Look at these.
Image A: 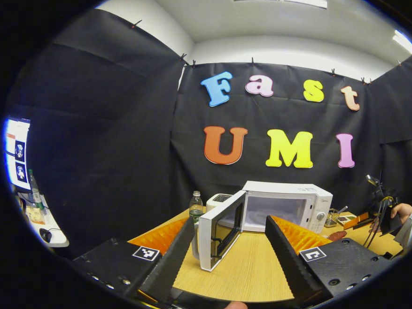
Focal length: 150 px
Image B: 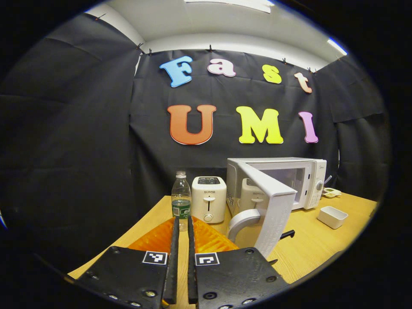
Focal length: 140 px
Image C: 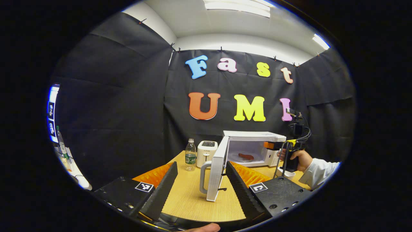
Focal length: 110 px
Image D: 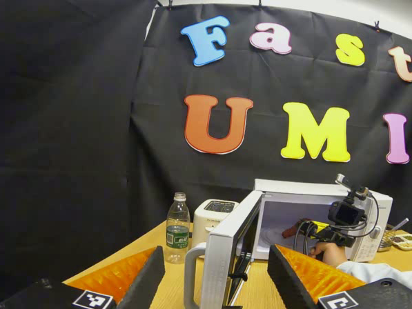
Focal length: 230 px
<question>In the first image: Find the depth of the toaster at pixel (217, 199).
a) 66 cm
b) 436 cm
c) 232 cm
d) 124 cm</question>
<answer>a</answer>
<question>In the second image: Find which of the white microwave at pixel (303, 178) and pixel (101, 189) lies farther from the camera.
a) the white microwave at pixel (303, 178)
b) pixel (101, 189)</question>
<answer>b</answer>
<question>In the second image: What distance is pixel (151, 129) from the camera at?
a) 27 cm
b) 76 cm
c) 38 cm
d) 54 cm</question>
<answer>b</answer>
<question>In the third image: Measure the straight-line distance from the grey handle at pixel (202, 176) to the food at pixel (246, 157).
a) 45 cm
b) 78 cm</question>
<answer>a</answer>
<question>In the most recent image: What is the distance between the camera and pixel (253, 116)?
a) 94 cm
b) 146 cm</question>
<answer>a</answer>
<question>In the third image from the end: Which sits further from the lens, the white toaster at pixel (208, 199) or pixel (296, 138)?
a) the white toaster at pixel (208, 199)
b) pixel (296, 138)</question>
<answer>b</answer>
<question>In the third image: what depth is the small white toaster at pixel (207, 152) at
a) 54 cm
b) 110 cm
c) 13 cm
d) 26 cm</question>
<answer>a</answer>
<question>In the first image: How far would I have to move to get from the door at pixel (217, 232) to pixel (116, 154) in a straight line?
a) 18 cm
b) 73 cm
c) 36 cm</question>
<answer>b</answer>
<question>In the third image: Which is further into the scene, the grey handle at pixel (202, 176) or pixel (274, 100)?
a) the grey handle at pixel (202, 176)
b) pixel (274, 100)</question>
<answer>b</answer>
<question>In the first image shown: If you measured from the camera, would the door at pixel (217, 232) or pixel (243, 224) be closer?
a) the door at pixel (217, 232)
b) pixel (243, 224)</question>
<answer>a</answer>
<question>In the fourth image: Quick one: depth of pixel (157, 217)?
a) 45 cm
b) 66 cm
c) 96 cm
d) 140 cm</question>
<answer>c</answer>
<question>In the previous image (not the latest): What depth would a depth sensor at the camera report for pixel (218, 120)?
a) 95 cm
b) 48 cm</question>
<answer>a</answer>
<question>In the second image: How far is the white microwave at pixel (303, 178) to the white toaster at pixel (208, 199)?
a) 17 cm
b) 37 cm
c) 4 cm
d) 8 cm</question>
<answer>b</answer>
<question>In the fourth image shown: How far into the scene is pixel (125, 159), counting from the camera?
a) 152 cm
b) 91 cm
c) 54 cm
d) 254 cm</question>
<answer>b</answer>
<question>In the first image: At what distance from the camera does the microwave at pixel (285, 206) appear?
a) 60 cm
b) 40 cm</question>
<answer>a</answer>
